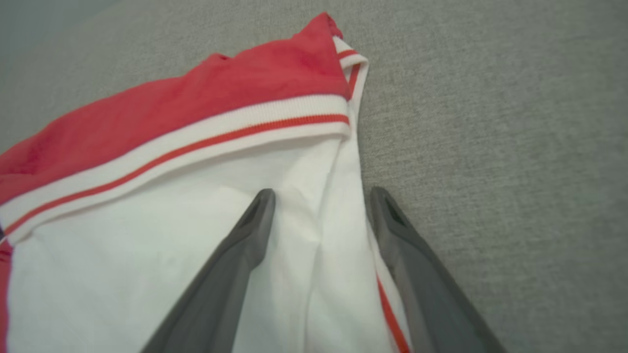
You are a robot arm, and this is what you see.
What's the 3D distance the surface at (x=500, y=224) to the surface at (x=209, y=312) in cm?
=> 9.4 centimeters
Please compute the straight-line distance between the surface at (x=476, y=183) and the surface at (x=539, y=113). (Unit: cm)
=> 3.9 centimeters
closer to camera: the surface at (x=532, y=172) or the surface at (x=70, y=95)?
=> The surface at (x=532, y=172)
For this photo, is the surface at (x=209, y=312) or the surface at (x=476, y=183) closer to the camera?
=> The surface at (x=209, y=312)
